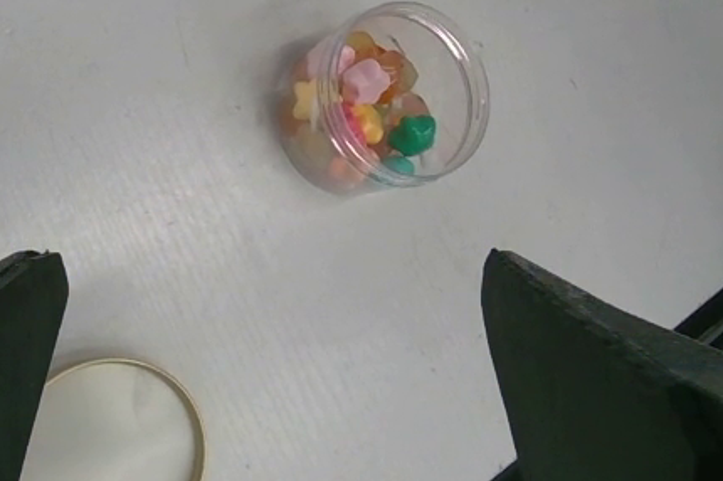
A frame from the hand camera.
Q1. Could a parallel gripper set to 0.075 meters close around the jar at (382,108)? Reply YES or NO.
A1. NO.

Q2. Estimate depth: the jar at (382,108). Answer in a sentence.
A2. It's roughly 0.333 meters from the lens.

